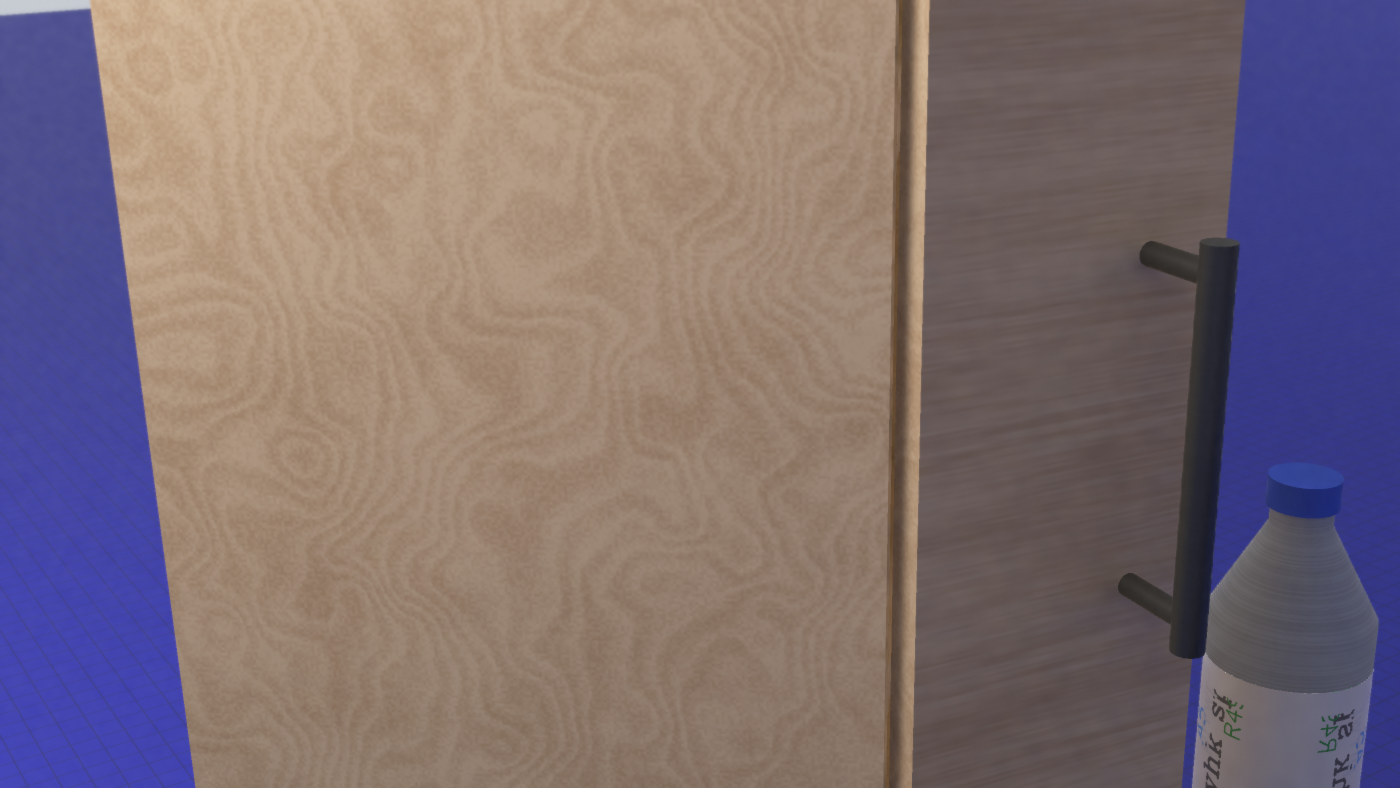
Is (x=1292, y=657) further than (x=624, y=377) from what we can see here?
Yes

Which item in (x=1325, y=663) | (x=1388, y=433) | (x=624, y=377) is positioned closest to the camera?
(x=624, y=377)

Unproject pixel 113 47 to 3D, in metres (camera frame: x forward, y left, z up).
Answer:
(0.502, 0.173, 0.102)

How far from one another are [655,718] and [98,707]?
1.754ft

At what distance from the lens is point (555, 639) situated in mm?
542

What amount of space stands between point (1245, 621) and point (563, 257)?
1.199ft

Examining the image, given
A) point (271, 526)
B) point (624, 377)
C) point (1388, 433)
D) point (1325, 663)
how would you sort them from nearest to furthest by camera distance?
point (624, 377), point (271, 526), point (1325, 663), point (1388, 433)

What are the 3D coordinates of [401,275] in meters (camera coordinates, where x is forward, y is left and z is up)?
(0.510, 0.090, 0.036)

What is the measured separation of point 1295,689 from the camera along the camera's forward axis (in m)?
0.70

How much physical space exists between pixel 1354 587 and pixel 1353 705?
50mm

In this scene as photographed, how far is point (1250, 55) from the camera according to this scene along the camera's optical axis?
131.04 inches

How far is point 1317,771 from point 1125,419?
271 millimetres

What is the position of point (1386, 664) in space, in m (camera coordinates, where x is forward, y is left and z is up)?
(0.979, -0.395, -0.156)

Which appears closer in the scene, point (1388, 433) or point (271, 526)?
point (271, 526)

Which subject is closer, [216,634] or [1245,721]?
[216,634]

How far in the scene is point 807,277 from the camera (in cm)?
49.0

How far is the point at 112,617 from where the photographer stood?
1.07m

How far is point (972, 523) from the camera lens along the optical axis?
1.690 feet

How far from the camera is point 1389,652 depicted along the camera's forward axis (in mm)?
992

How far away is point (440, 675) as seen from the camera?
1.816 feet

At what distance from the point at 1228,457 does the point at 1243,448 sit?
0.03 metres

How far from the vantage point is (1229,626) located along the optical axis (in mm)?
714

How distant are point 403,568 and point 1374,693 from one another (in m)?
0.63
